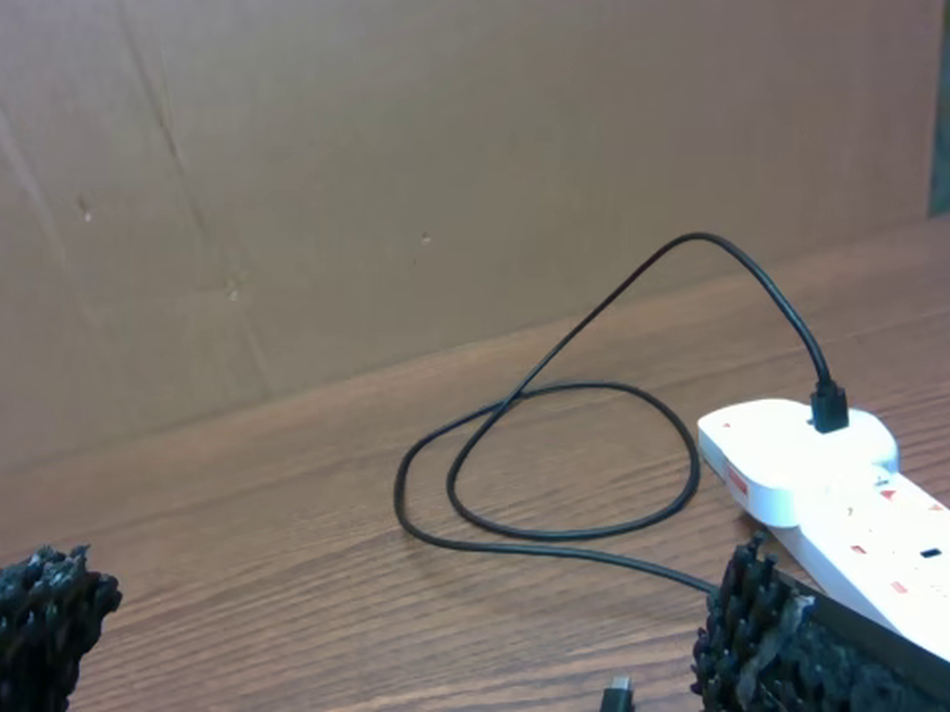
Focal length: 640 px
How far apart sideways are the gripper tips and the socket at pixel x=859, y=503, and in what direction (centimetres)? 20.5 to the right
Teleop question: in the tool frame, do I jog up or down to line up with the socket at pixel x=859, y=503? down
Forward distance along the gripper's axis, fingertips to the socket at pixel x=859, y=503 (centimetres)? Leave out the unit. 16.6
